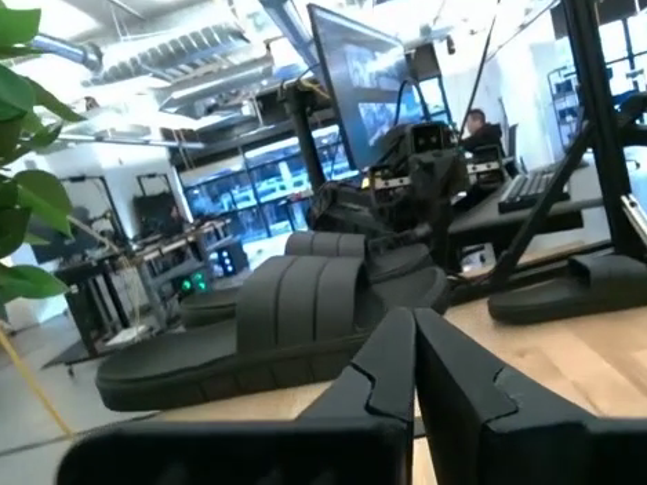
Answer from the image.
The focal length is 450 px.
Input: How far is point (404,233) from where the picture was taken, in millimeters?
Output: 718 mm
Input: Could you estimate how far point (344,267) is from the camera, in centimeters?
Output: 31.6 cm
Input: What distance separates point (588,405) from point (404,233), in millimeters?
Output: 383 mm
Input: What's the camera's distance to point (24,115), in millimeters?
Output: 244 mm
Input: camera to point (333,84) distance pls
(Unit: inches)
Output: 44.2 in
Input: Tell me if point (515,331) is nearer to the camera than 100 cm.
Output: Yes
